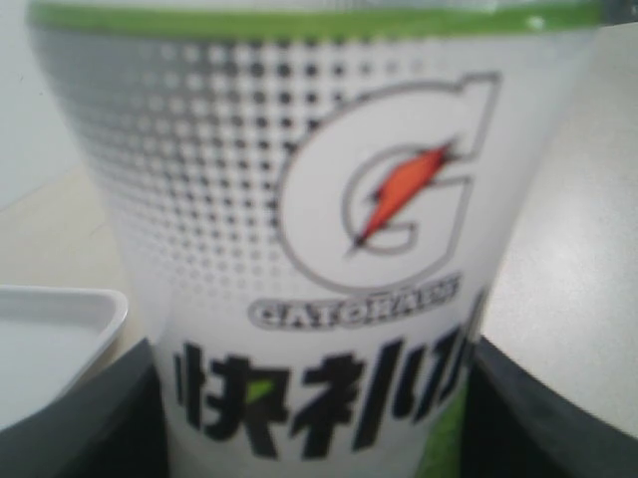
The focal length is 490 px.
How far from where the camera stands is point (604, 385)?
16.9cm

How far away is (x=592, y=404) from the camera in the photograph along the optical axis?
0.538ft

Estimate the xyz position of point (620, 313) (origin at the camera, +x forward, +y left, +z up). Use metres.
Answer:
(0.197, -0.120, -0.038)

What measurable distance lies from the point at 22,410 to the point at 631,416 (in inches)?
9.26

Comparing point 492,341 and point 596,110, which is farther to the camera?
point 596,110

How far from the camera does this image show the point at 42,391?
222mm

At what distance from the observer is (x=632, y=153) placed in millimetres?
310

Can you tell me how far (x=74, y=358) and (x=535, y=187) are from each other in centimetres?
26.8

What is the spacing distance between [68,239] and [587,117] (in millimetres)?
399

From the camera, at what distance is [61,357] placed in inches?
9.49

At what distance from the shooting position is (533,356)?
7.32 inches

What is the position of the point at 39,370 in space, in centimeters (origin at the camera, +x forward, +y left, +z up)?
(23.5, 13.2, -7.3)

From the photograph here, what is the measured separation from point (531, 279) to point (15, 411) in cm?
23.6

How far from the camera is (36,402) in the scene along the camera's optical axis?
0.22 meters

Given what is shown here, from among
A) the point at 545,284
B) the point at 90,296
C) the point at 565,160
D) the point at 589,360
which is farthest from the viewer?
the point at 565,160

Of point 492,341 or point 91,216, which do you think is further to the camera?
point 91,216

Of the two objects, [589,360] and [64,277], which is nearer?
[589,360]

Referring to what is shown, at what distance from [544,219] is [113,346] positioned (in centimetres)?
23.0

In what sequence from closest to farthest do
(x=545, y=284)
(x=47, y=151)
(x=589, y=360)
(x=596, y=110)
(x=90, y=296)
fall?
(x=589, y=360), (x=545, y=284), (x=90, y=296), (x=596, y=110), (x=47, y=151)

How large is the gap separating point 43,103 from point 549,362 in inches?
19.66

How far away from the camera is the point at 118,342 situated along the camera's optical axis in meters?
0.24

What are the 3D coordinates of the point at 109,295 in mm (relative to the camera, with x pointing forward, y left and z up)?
(267, 112, -42)

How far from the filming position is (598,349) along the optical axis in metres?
0.18
